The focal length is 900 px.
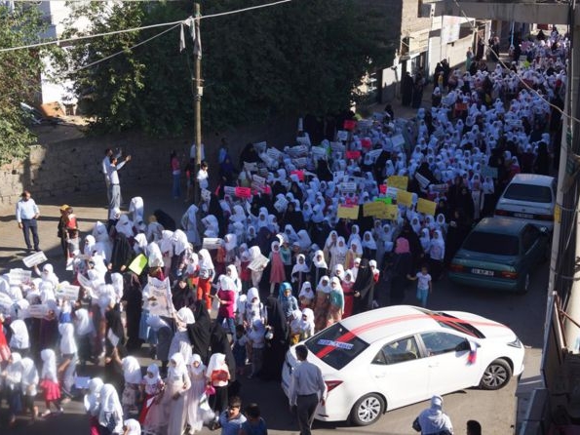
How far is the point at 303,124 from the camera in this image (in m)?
26.4

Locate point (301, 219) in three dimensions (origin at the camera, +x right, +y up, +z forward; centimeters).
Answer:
(21, -4, 1639)

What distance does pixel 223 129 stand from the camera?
23782 millimetres

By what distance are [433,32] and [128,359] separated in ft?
97.2

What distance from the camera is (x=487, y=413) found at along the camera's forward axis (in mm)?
11444

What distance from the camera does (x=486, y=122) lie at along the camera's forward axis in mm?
24497

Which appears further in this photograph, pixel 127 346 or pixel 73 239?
pixel 73 239

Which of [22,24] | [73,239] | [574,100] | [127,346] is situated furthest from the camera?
[22,24]

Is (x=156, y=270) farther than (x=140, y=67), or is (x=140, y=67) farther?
(x=140, y=67)

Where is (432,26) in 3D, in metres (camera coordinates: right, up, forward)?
(5.92, 7.93, 37.56)

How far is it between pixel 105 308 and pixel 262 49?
12675 millimetres

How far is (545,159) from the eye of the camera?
2182 cm

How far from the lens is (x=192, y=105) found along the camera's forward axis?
22.0 meters

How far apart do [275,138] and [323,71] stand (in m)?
2.62

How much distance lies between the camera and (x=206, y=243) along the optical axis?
580 inches

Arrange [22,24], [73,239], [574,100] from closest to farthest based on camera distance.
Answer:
[574,100] < [73,239] < [22,24]

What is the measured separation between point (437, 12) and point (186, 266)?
211 inches

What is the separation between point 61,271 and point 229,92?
8.20 metres

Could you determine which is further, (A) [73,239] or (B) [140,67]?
(B) [140,67]

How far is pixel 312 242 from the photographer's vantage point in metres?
16.3

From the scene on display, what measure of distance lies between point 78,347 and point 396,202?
6796 millimetres

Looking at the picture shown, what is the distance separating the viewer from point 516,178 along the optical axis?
1870 cm

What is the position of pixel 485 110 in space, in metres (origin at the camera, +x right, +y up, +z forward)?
(5.77, 3.14, 26.56)
